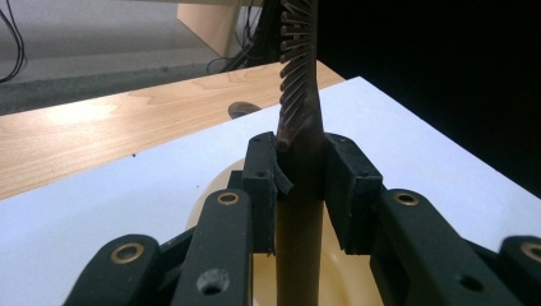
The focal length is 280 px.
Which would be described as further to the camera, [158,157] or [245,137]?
[245,137]

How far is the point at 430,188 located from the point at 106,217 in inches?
12.64

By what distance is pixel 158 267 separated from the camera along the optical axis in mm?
58

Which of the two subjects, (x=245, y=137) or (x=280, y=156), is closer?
(x=280, y=156)

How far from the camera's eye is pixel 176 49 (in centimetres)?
175.6

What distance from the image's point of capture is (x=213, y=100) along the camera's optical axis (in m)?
0.339

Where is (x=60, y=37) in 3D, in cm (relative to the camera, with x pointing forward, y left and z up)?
(147.2, 112.5, 62.0)

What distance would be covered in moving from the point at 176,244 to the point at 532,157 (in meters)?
1.164

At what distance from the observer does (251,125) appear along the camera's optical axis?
0.292 m

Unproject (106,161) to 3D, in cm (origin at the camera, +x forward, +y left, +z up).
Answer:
(23.2, 13.8, -0.7)

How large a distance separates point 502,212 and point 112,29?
202.0 centimetres

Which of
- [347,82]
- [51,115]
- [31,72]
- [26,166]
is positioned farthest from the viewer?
[31,72]

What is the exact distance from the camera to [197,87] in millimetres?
348

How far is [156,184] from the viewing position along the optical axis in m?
0.207

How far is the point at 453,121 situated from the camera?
1001 mm

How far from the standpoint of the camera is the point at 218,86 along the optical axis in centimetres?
36.5

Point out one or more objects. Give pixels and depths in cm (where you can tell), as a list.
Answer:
- brown handle (300,211): 9.8 cm
- cup (332,268)

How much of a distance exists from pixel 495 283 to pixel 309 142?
60mm
